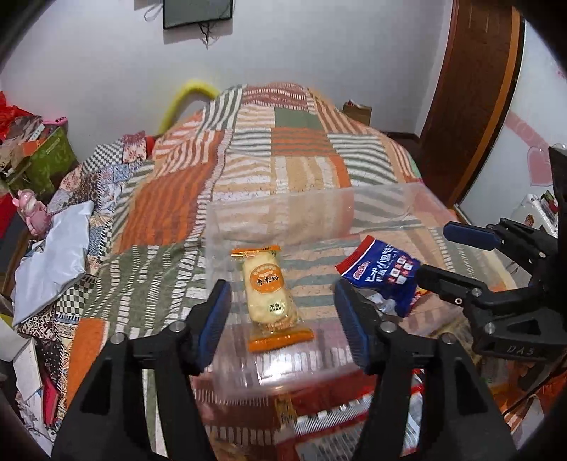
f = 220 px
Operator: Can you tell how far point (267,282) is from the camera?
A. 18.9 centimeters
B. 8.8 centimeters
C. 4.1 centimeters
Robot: A
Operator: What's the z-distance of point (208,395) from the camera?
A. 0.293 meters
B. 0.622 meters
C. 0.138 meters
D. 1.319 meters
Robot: C
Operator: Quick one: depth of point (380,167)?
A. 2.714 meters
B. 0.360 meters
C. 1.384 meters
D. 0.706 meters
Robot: B
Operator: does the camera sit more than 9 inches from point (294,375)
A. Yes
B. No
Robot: B
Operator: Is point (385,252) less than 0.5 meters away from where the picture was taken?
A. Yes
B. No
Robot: A
